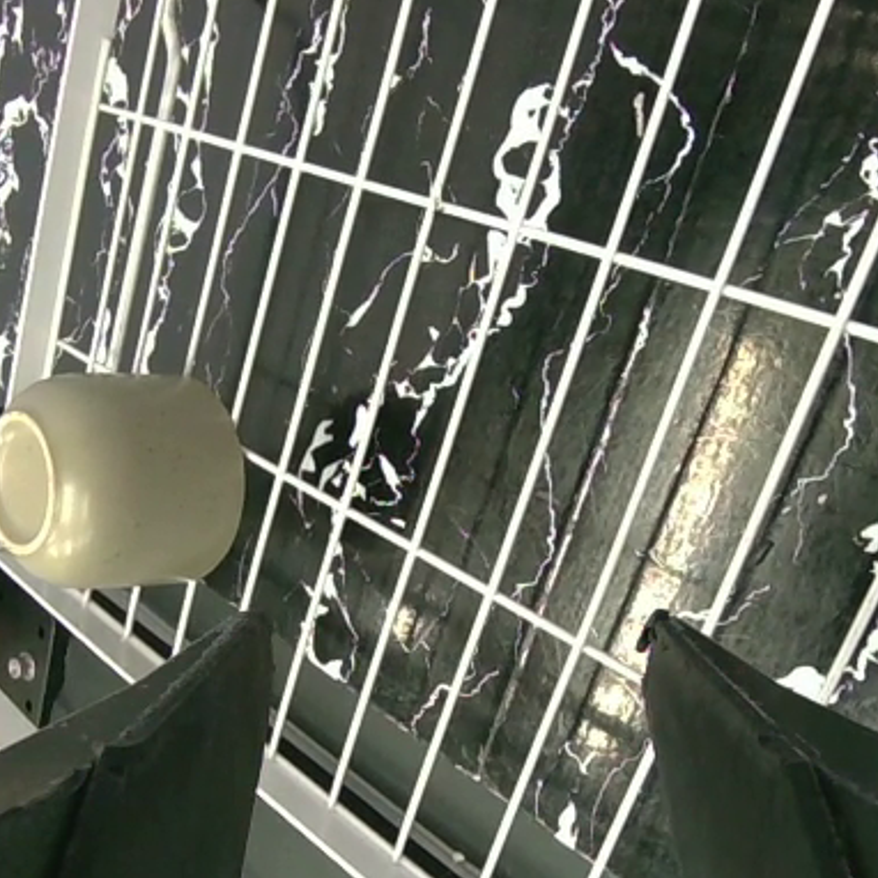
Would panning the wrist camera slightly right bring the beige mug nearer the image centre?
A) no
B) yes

A

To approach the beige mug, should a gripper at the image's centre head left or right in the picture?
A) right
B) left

B

